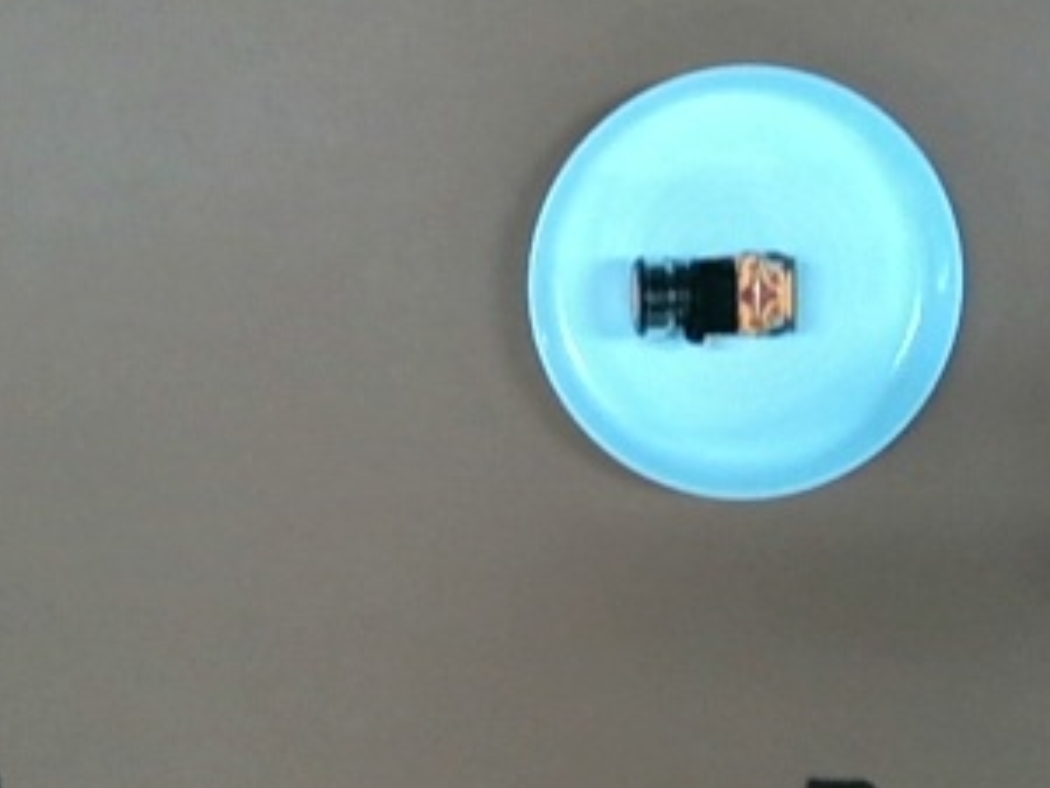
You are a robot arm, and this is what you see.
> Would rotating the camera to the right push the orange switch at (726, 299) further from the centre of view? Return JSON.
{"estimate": "no"}
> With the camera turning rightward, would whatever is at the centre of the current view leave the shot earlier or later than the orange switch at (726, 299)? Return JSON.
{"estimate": "earlier"}
